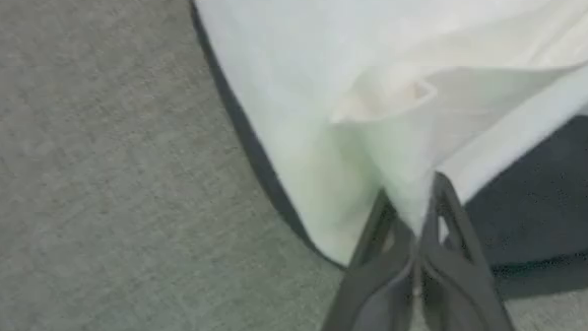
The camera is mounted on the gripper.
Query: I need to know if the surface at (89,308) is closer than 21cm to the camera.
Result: Yes.
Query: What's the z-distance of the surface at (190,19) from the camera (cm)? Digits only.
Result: 13.6
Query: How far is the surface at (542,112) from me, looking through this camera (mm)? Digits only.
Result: 110
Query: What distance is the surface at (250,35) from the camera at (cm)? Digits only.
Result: 12.4
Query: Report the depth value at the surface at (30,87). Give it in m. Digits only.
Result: 0.142
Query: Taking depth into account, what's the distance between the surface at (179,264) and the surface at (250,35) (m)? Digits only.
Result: 0.061
